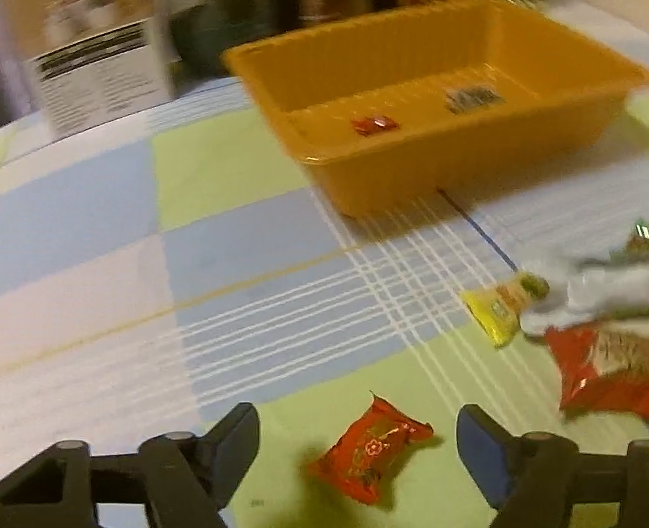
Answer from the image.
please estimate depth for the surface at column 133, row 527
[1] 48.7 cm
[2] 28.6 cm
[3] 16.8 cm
[3] 16.8 cm
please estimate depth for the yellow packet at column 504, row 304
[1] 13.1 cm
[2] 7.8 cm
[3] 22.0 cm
[3] 22.0 cm
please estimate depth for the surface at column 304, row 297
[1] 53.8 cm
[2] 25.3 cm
[2] 25.3 cm
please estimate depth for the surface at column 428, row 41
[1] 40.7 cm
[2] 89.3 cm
[1] 40.7 cm
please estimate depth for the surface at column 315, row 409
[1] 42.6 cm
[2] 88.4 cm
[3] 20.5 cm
[3] 20.5 cm
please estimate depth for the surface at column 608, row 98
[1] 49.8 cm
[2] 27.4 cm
[2] 27.4 cm
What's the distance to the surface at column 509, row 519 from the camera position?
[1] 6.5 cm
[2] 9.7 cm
[1] 6.5 cm
